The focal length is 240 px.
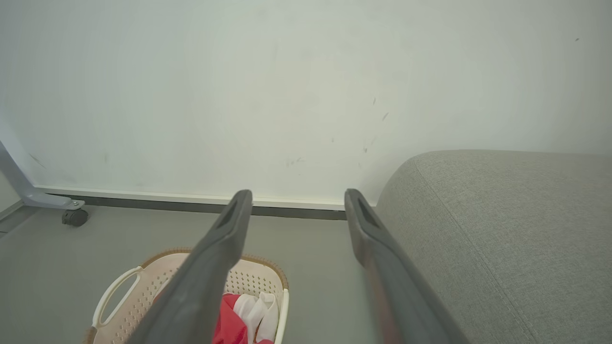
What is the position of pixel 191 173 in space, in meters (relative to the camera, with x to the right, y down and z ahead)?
(-0.350, -0.049, 0.699)

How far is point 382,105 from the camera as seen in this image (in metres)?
0.569

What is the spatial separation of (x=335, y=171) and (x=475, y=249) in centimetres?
43.9

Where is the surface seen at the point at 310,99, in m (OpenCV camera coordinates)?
(0.005, -0.218, 0.568)

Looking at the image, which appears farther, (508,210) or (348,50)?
(348,50)

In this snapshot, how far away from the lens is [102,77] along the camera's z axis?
0.559 metres

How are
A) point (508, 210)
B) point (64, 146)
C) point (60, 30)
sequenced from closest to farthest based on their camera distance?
point (508, 210) < point (60, 30) < point (64, 146)

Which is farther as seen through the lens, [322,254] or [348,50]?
[322,254]

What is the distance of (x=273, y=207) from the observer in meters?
0.739

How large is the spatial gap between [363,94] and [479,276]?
44.9cm

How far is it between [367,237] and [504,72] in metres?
0.667

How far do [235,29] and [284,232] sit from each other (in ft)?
1.742

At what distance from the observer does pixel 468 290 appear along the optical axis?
24.8 centimetres

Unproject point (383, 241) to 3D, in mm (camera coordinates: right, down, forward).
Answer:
(26, 18, 80)

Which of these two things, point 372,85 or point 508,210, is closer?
point 508,210

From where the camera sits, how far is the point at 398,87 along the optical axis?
0.544 m

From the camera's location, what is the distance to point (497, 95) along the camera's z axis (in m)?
0.541

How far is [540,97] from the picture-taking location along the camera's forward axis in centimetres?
53.6

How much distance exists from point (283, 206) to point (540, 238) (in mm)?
586

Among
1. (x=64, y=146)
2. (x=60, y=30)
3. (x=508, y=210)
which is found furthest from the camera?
(x=64, y=146)

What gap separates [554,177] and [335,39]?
0.465 meters

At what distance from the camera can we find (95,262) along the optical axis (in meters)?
0.605

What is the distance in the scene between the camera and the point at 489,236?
26.6 centimetres
